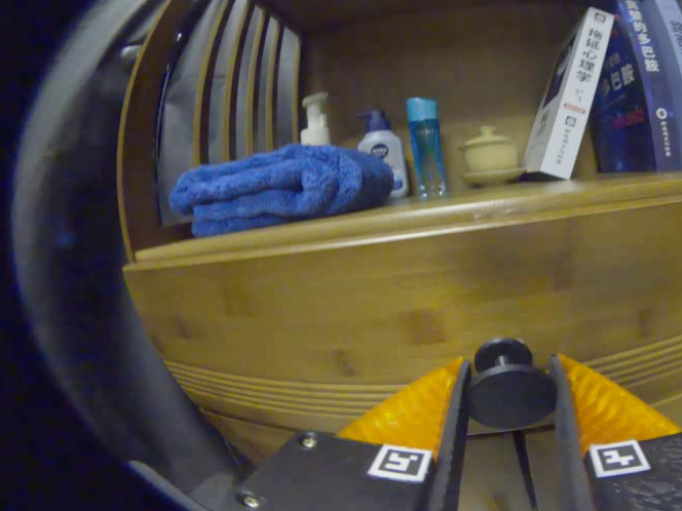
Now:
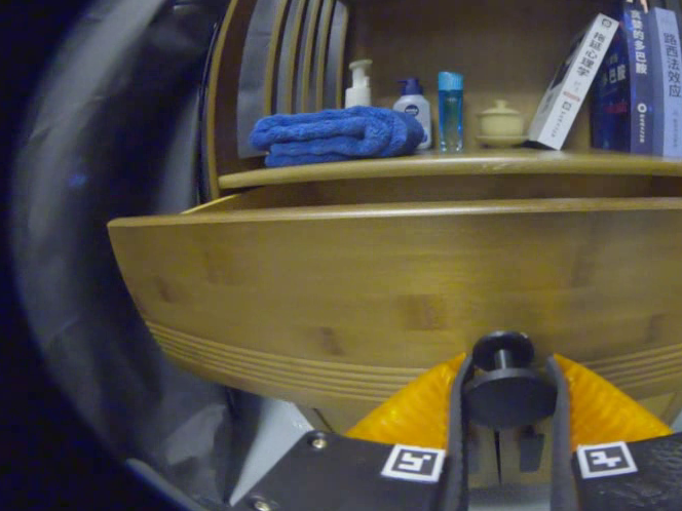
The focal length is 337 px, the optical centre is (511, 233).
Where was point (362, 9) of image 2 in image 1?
[316, 38]
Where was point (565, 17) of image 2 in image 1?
[548, 25]
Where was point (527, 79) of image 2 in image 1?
[514, 100]
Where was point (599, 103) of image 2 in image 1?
[603, 116]
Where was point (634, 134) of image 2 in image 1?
[657, 148]
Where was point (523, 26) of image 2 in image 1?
[498, 39]
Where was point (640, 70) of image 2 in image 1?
[651, 67]
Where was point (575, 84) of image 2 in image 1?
[577, 93]
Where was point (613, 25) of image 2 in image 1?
[608, 18]
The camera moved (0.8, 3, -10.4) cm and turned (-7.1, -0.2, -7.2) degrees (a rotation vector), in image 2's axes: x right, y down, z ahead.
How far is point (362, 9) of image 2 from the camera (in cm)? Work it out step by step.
Same point in image 1: (316, 38)
Lens distortion: too large to triangulate
Depth ≈ 47.1 cm
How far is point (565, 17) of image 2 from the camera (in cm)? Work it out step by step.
Same point in image 1: (548, 25)
Lens distortion: too large to triangulate
Depth ≈ 52.1 cm
